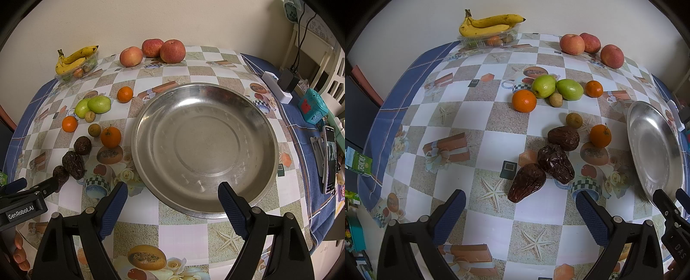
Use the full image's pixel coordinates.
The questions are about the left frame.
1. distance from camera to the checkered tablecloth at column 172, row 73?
It's about 30 centimeters away.
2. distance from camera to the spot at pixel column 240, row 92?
It's about 26 centimeters away.
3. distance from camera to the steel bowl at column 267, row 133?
It's about 19 centimeters away.
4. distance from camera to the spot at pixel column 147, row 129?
It's about 21 centimeters away.
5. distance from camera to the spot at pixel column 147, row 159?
It's about 19 centimeters away.
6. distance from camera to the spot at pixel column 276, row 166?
It's about 15 centimeters away.
